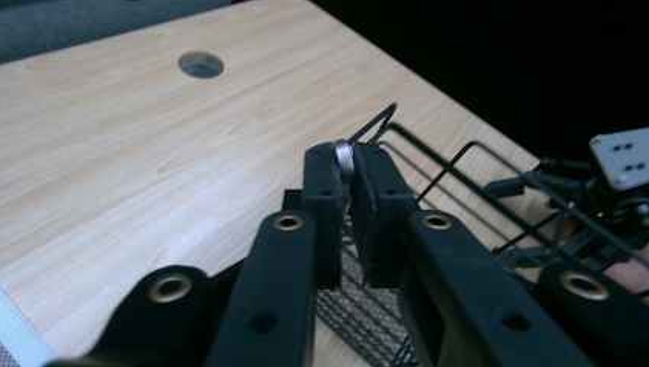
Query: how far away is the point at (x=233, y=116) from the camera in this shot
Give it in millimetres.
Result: 351 millimetres
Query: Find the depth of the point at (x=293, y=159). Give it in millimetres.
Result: 339 millimetres
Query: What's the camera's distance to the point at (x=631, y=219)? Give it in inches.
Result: 10.8 inches
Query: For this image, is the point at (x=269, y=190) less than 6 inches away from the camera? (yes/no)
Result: No
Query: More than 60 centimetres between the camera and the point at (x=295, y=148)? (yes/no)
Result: No
